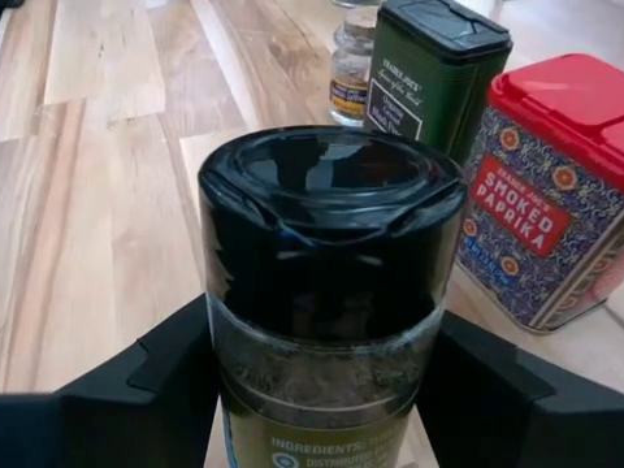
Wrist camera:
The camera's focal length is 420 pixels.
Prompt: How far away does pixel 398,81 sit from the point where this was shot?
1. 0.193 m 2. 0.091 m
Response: 1. 0.193 m

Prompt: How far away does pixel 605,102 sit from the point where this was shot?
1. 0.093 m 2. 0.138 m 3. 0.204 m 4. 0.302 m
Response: 2. 0.138 m

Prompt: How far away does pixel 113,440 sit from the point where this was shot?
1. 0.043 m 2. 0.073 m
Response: 1. 0.043 m

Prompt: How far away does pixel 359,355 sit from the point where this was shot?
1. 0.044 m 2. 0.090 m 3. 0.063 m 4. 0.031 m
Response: 3. 0.063 m

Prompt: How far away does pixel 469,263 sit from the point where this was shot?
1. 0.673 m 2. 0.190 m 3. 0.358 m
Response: 2. 0.190 m

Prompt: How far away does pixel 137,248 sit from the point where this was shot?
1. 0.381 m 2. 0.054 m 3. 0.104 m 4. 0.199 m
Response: 4. 0.199 m

